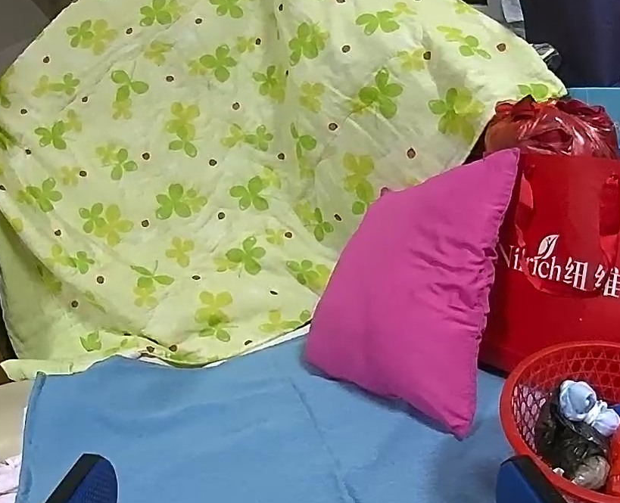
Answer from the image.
Q: I'm trying to tell which is farther from the camera, the point at (x=565, y=258) or the point at (x=558, y=406). Tell me briefly.
A: It's the point at (x=565, y=258).
Q: The point at (x=222, y=492) vs the point at (x=7, y=267): is the first one farther from the camera? Yes or no?
A: No.
Q: Estimate the camera's range to the point at (x=39, y=371). Tell me briefly.
A: That's 83.8 centimetres.
Q: Give the depth of the point at (x=374, y=346) relative to the camera. Tell me briefly.
A: Close to 65.6 centimetres.
Q: Distance of the point at (x=615, y=377) from the lens? Tell me briefly.
A: About 44.7 centimetres from the camera.
